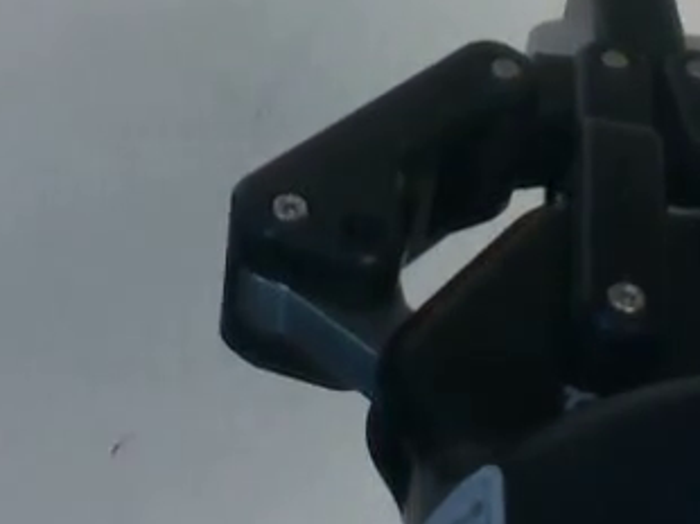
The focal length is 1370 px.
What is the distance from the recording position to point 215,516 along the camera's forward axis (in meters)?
0.608

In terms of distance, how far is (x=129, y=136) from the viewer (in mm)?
493

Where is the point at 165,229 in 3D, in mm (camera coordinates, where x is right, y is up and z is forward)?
(-68, 12, 517)

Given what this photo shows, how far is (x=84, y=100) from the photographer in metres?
0.485

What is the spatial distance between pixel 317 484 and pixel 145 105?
0.196m

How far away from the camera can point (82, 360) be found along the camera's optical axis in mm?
555

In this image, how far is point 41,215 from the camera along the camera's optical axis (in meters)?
0.514

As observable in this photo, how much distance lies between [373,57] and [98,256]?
0.439 feet

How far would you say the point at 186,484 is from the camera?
1.959 ft

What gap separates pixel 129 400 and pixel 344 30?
0.190 m

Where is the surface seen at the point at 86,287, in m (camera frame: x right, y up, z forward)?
(-0.100, -0.010, 0.534)

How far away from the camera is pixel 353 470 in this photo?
59.1 centimetres

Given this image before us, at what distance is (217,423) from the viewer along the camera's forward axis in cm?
57.5

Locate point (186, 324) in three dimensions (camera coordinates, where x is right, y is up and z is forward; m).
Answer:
(-0.064, -0.024, 0.544)

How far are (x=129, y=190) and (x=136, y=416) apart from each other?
11.1cm

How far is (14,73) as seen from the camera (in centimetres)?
47.9
